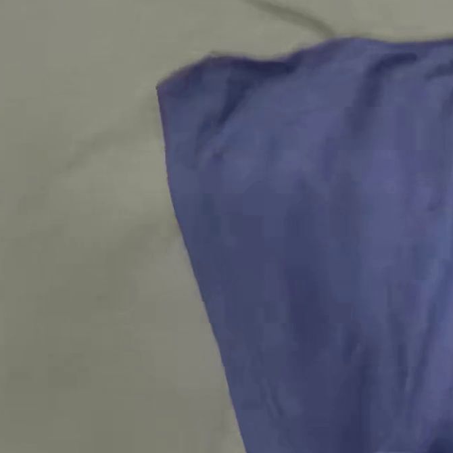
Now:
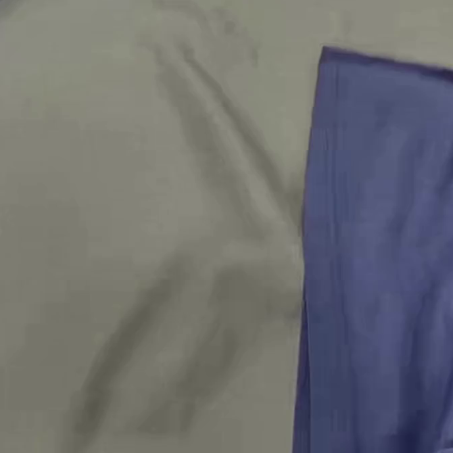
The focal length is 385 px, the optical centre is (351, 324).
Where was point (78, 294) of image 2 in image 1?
[49, 192]
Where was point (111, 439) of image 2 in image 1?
[66, 308]
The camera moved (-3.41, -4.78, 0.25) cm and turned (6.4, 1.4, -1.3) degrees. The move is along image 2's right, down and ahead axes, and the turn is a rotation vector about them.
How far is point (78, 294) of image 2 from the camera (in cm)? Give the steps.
Match in image 1: (49, 192)
Lens distortion: too large to triangulate
Depth ≈ 17.9 cm
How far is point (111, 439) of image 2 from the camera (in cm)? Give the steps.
Match in image 1: (66, 308)
Lens distortion: too large to triangulate
Depth ≈ 15.3 cm
